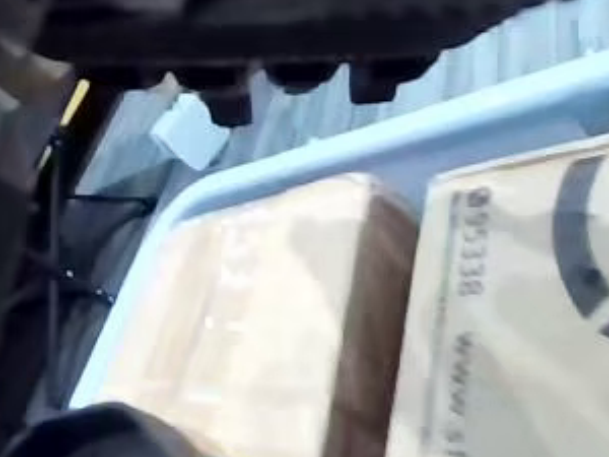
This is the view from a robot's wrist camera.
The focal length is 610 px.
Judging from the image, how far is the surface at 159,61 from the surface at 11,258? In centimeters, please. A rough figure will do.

3 centimeters

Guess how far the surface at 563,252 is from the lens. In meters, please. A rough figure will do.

0.23 meters

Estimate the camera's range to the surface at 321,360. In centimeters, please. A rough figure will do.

26 centimeters

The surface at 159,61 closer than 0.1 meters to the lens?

yep

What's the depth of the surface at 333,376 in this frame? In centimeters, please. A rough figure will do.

25 centimeters

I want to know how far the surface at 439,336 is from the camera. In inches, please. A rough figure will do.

9 inches

